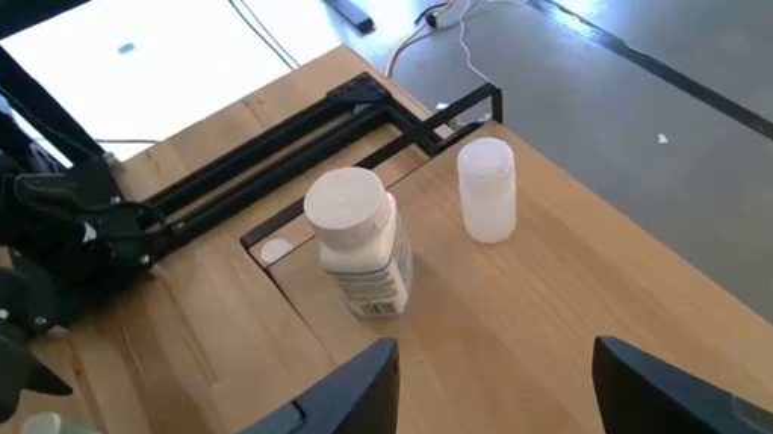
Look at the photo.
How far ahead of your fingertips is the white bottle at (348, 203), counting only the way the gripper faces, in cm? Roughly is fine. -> 13 cm
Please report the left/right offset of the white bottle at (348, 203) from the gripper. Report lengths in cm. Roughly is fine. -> 6 cm left
